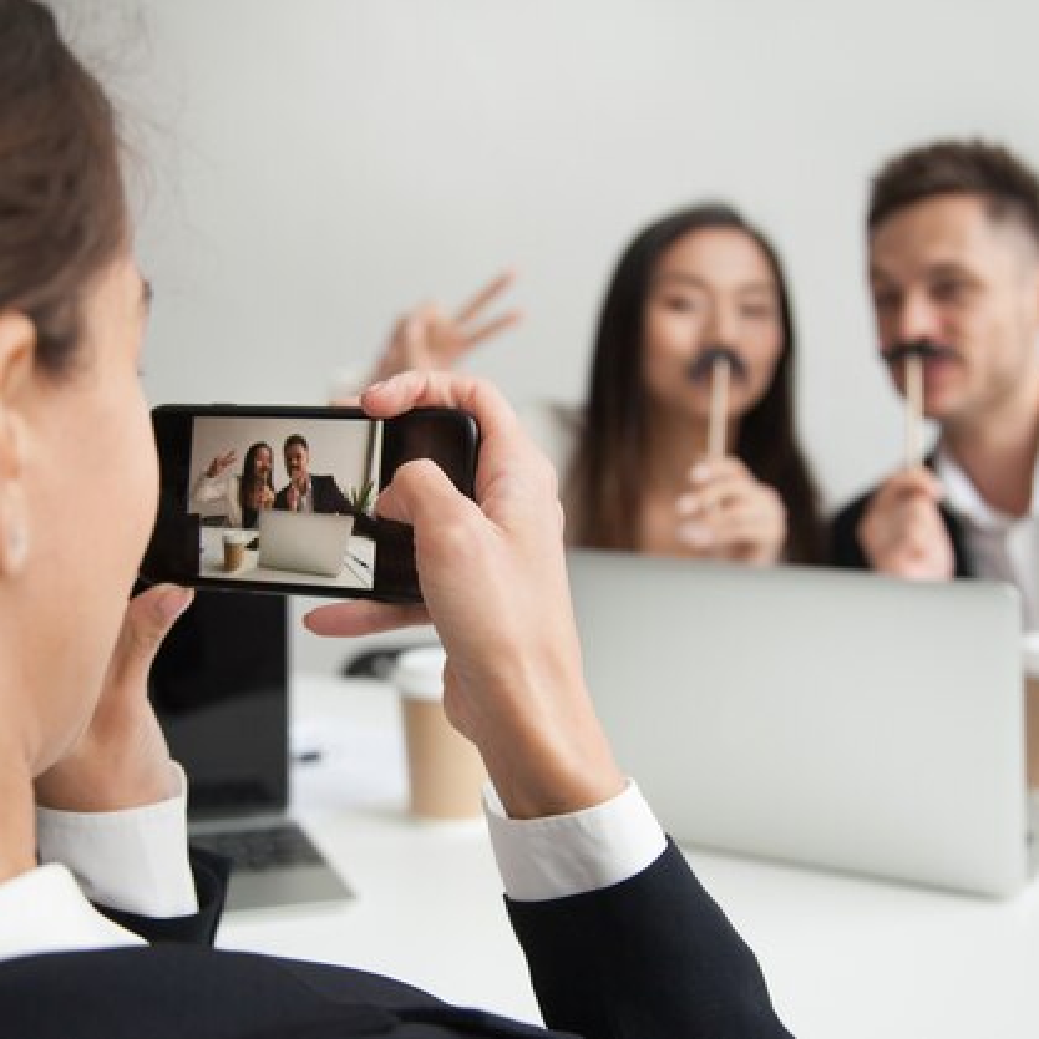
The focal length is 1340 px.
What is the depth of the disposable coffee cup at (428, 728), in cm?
112.4
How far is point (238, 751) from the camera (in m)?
1.12
